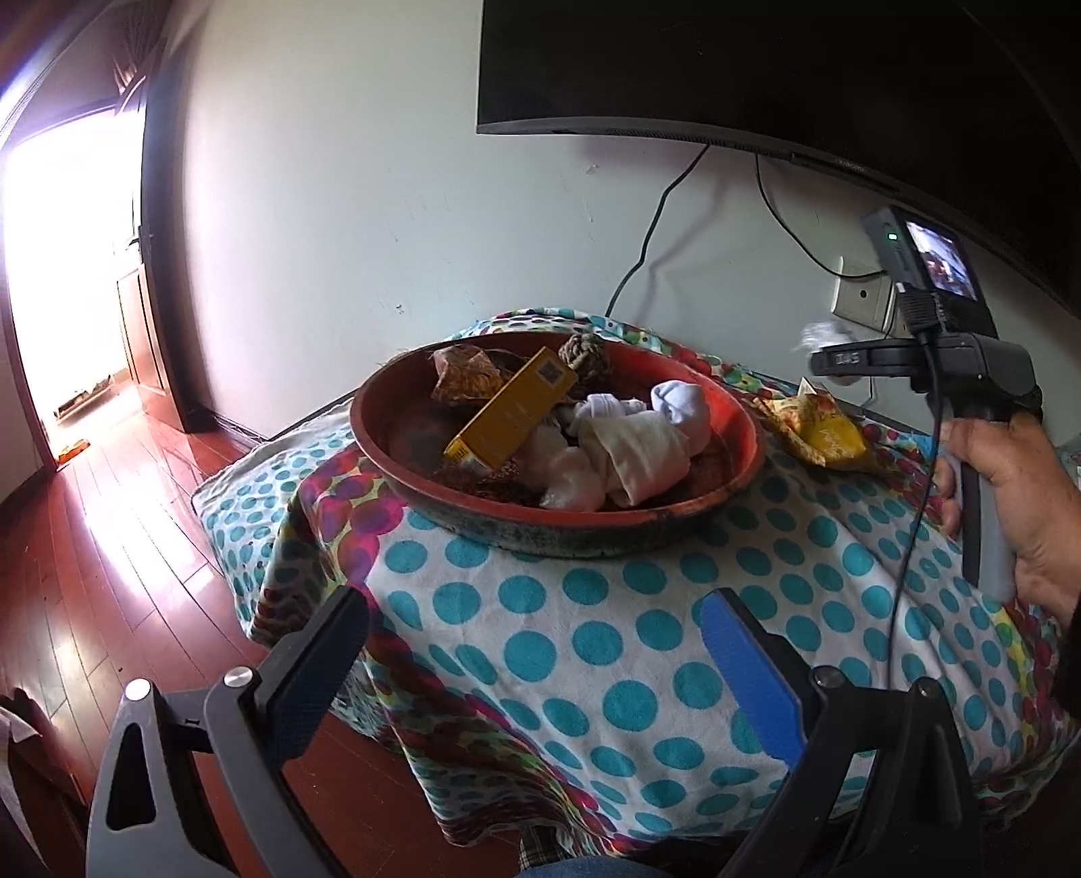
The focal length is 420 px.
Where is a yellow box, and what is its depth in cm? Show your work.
Pixel: (514, 418)
Edges: (492, 397), (530, 432)
Apparent span = √((530 - 492)² + (432 - 397)²) = 52 px
True span ≈ 3.0 cm
Distance = focal length × true span / apparent span = 420 × 3.0 / 52 = 24.2 cm
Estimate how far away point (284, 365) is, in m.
1.026
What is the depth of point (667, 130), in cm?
34.5
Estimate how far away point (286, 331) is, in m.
0.953
